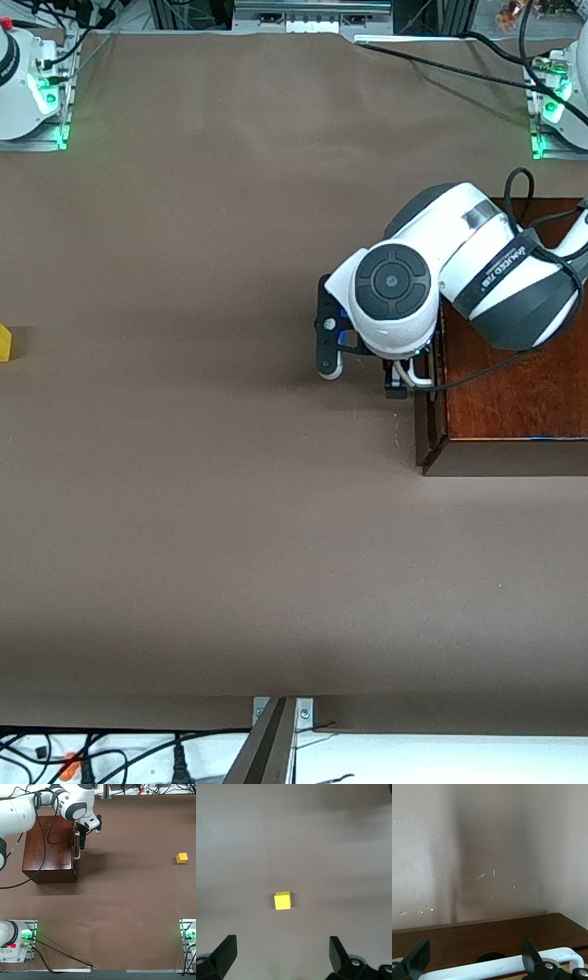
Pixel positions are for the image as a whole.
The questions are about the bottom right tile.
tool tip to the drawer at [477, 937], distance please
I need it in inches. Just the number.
3.1
